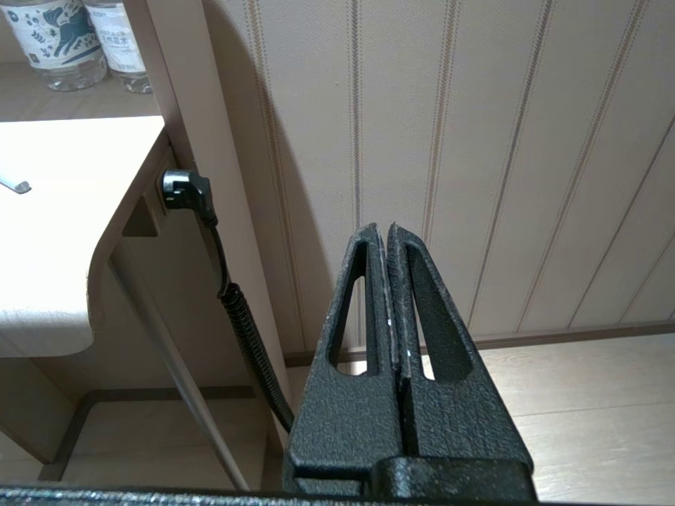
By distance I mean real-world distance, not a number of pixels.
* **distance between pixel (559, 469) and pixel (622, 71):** 28.1 inches
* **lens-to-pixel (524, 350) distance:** 41.2 inches
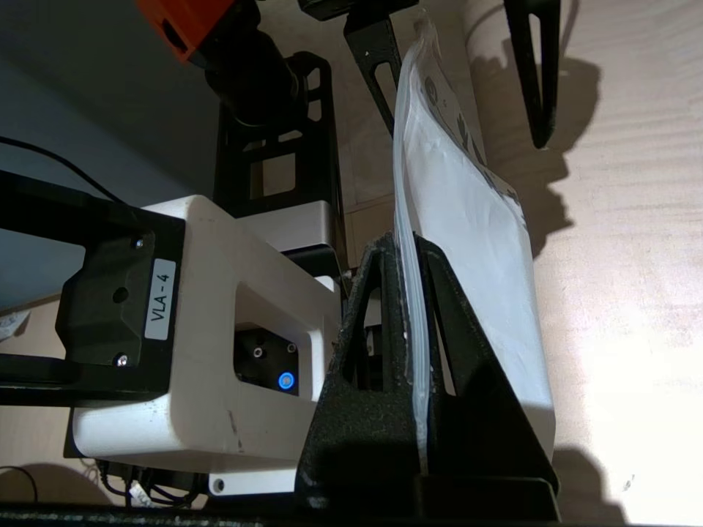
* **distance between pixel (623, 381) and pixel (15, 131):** 41.2 inches
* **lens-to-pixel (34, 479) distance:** 52.6 inches
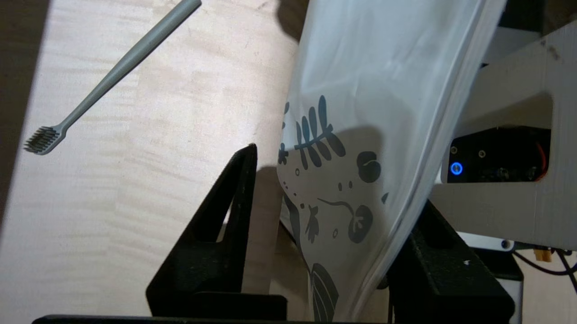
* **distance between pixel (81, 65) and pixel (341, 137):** 9.5 inches
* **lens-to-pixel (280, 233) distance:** 9.7 inches
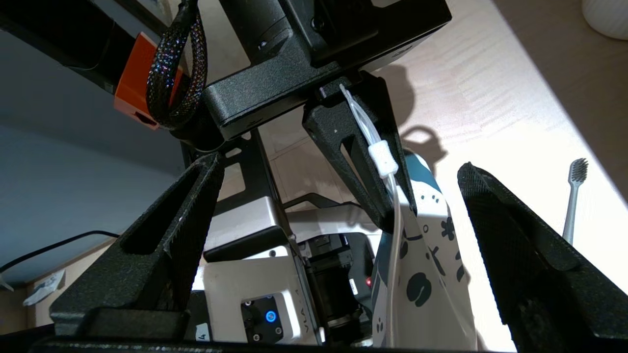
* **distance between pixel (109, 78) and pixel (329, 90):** 12.4 inches
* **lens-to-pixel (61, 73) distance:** 30.1 inches
